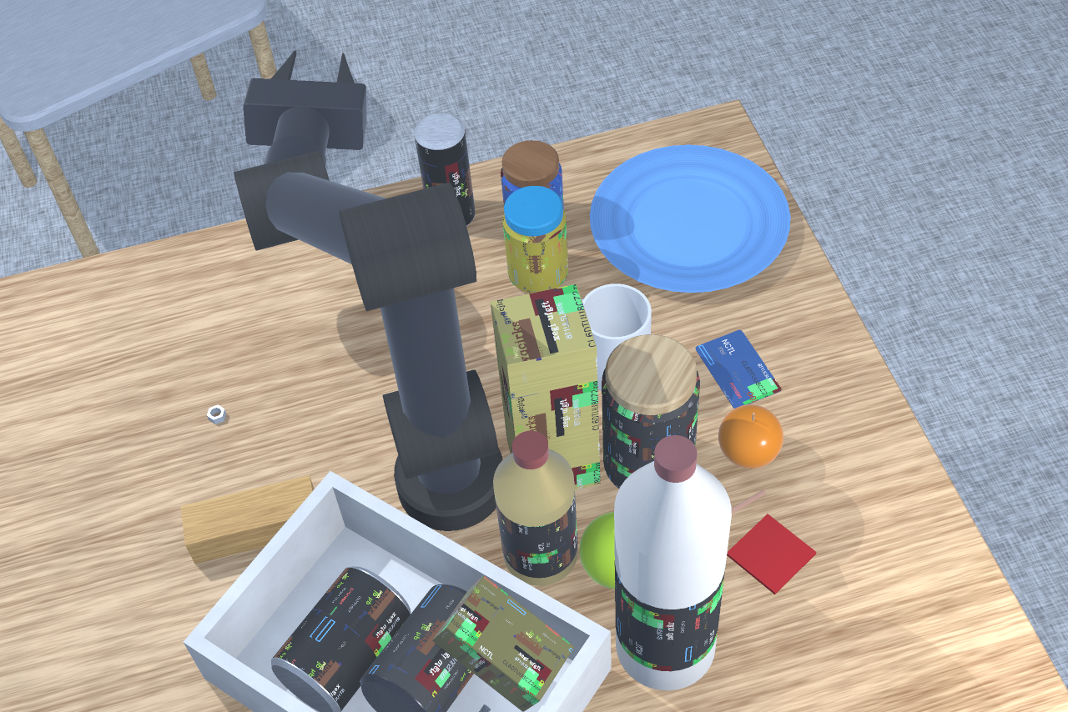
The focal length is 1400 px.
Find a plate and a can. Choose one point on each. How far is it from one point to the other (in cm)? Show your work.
Plate: at (690, 218), depth ≈ 153.0 cm
Can: at (445, 157), depth ≈ 144.8 cm
Difference across the image ≈ 26.9 cm
Depth difference = 153.0 − 144.8 = 8.2 cm
Total distance = √(difference across the image² + depth difference²) = √(26.9² + 8.2²) = 28.1 cm
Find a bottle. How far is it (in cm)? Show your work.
Location: (536, 511)
Opposite edges: (497, 511), (575, 505)
Span in the image = √((575 − 497)² + (511 − 505)²) = 78 px
Real span ≈ 6.7 cm
Distance from the camera = focal length × real span / span in the image = 1400 × 6.7 / 78 = 120.3 cm
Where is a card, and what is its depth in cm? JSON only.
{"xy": [738, 368], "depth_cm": 140.9}
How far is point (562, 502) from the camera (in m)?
1.180
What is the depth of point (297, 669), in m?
1.156
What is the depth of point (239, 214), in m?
2.544
